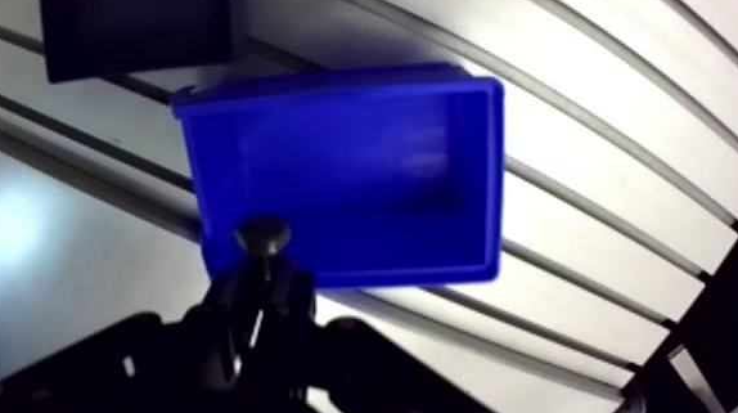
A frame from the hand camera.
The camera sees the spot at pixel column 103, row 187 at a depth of 31 cm.
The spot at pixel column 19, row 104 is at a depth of 29 cm.
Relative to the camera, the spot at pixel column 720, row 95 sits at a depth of 27 cm.
